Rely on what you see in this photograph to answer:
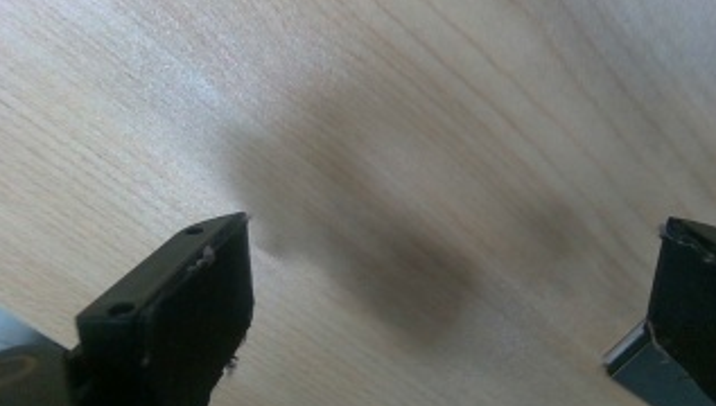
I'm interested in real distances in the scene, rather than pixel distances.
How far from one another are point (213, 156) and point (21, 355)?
0.181 ft

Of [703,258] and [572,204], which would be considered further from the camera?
[572,204]

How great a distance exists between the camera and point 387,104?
104mm

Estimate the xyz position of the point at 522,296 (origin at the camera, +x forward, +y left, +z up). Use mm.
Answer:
(116, -40, -23)

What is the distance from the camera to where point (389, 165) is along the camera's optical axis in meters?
0.11

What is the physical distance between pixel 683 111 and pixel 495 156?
0.04 meters

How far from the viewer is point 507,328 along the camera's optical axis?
0.12 meters

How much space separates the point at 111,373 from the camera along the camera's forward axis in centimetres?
6.4

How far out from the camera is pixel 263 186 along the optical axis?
111mm

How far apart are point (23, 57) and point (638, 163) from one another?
0.430 feet

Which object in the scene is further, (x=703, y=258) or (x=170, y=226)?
(x=170, y=226)

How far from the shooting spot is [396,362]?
0.12 metres

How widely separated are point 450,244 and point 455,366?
0.04 meters

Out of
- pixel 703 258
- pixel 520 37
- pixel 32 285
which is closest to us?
pixel 703 258

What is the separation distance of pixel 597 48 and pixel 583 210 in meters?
0.04

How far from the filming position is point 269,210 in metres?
0.11

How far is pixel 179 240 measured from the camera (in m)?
0.08

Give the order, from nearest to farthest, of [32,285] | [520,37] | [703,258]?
[703,258] → [520,37] → [32,285]

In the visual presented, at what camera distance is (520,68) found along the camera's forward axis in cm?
9.9

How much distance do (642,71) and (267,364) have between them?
0.11 m

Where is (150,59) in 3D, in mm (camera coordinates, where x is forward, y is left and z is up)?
(104, 42, 29)

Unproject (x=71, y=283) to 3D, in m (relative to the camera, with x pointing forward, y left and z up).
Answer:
(0.123, 0.068, -0.019)
